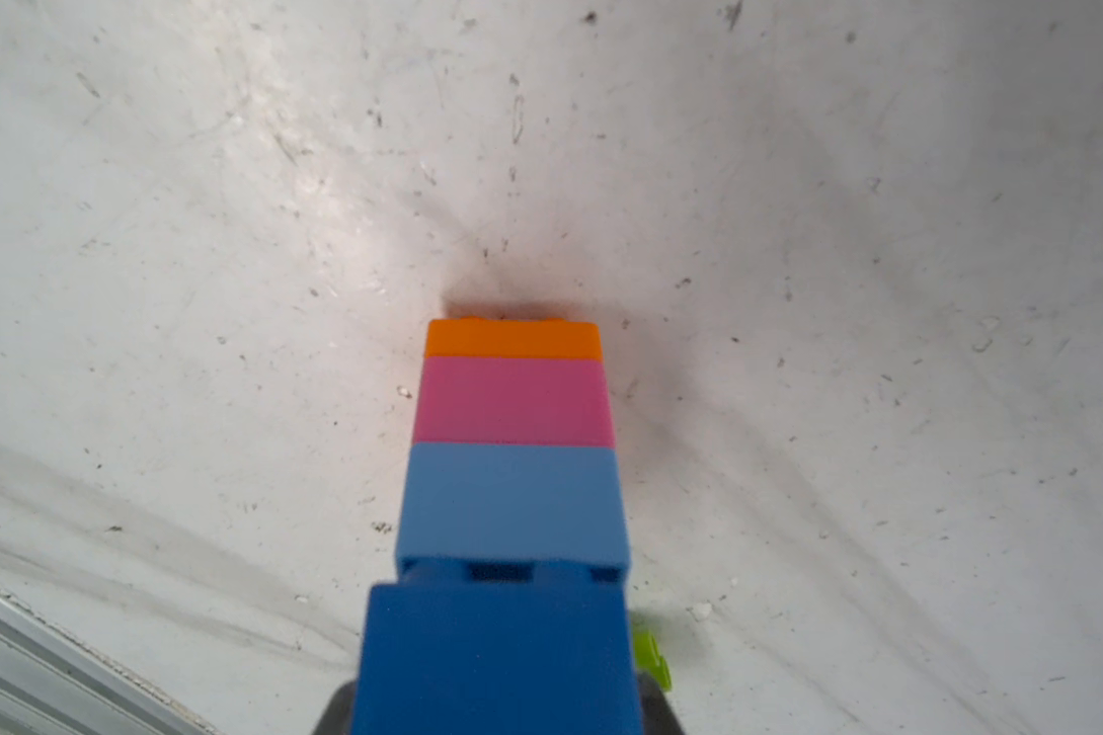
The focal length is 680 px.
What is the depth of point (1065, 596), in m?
0.189
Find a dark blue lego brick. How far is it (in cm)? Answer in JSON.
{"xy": [493, 732], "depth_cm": 7.1}
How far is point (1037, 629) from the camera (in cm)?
19.9
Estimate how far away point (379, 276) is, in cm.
12.4
